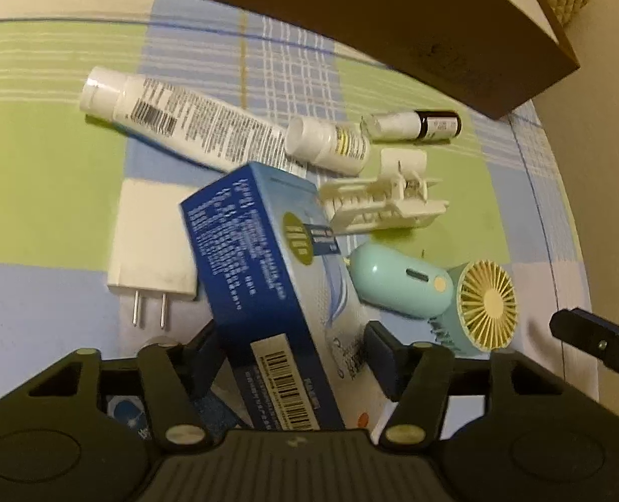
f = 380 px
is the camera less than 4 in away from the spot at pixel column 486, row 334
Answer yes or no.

no

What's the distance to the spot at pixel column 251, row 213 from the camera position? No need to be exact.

about 5 in

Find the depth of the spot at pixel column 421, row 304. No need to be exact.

about 8 in

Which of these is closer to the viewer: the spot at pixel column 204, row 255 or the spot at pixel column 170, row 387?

the spot at pixel column 170, row 387

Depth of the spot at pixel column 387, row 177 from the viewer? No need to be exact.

about 8 in

